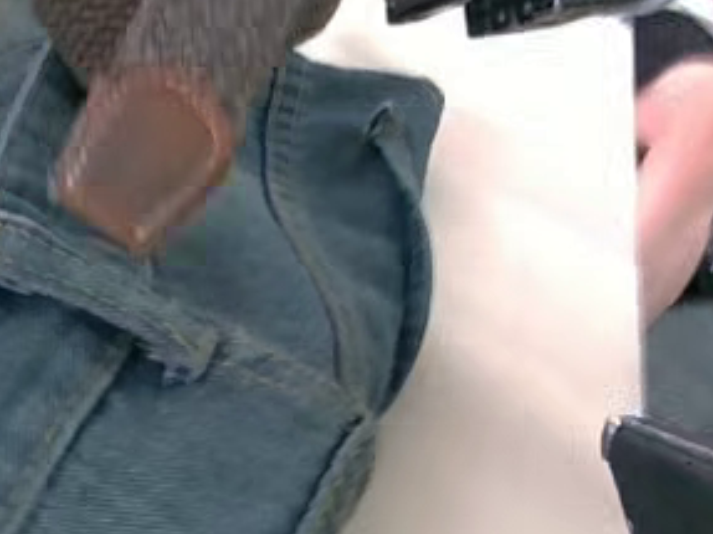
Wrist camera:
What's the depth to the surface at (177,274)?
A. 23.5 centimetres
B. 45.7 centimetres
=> A.
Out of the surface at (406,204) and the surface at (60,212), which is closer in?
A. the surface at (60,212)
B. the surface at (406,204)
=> A.
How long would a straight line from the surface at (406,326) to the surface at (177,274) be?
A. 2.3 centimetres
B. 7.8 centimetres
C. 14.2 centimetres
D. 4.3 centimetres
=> B.
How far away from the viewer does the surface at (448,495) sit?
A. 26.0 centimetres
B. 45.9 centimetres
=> A.
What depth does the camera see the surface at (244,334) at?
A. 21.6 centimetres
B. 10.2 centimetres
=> A.
